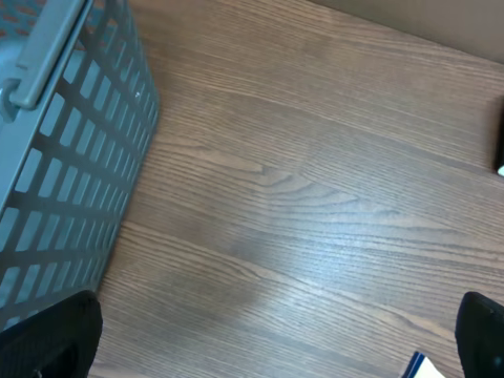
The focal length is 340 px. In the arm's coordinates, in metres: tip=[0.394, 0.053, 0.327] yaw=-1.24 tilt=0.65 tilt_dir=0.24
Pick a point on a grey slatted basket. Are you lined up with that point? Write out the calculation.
Grey slatted basket: pixel (30, 180)
Going straight down, the gripper lands at: (252, 268)
Offset right in the picture ≈ -0.138 m
Offset up in the picture ≈ 0.058 m
Picture right, in the arm's axes = (cos(yaw), sin(yaw)) = (cos(-1.24), sin(-1.24)) = (0.325, -0.946)
Picture up, in the arm's axes = (-sin(yaw), cos(yaw)) = (0.946, 0.325)
Move = offset right * picture right + offset up * picture up = -0.138 * (0.325, -0.946) + 0.058 * (0.946, 0.325) = (0.010, 0.149) m
New position = tip + move = (0.394, 0.053) + (0.010, 0.149) = (0.404, 0.202) m
Distance to move = sqrt(0.010^2 + 0.149^2) = 0.149 m
Lined up (within 0.02 m)? 0.149 >= 0.02, so no
